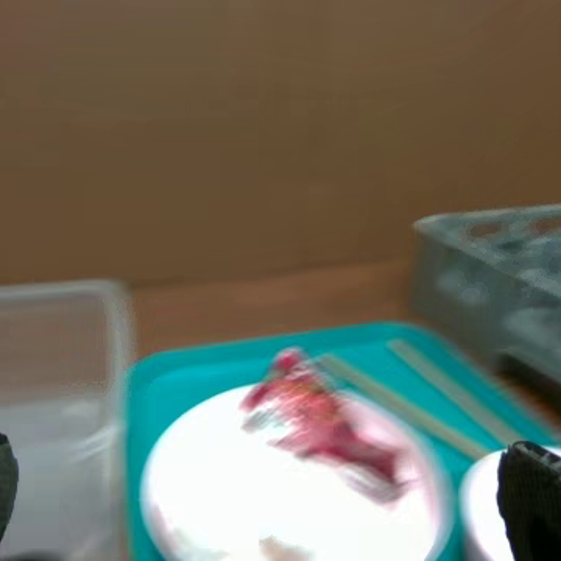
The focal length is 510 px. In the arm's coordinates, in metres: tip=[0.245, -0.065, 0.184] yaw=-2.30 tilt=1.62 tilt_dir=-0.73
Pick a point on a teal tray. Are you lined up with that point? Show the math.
Teal tray: at (176, 376)
Spot straight below the gripper: below the picture
Offset right in the picture ~ -0.067 m
Offset up in the picture ~ 0.305 m
Picture right, in the arm's axes = (cos(yaw), sin(yaw)) = (cos(-2.30), sin(-2.30)) = (-0.666, -0.746)
Picture up, in the arm's axes = (-sin(yaw), cos(yaw)) = (0.746, -0.666)
Move = offset right * picture right + offset up * picture up = -0.067 * (-0.666, -0.746) + 0.305 * (0.746, -0.666) = (0.272, -0.153) m
Target = tip + move = (0.245, -0.065) + (0.272, -0.153) = (0.517, -0.218) m
Length of the move = sqrt(0.272**2 + (-0.153)**2) = 0.312 m
Lined up (within 0.02 m)? 0.312 >= 0.02, so no
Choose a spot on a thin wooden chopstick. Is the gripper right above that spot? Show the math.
Thin wooden chopstick: at (340, 368)
Spot straight below the gripper: below the picture
Offset right in the picture ~ 0.080 m
Offset up in the picture ~ 0.319 m
Picture right, in the arm's axes = (cos(yaw), sin(yaw)) = (cos(-2.30), sin(-2.30)) = (-0.666, -0.746)
Picture up, in the arm's axes = (-sin(yaw), cos(yaw)) = (0.746, -0.666)
Move = offset right * picture right + offset up * picture up = 0.080 * (-0.666, -0.746) + 0.319 * (0.746, -0.666) = (0.185, -0.272) m
Target = tip + move = (0.245, -0.065) + (0.185, -0.272) = (0.430, -0.337) m
Length of the move = sqrt(0.185**2 + (-0.272)**2) = 0.329 m
Lined up (within 0.02 m)? 0.329 >= 0.02, so no
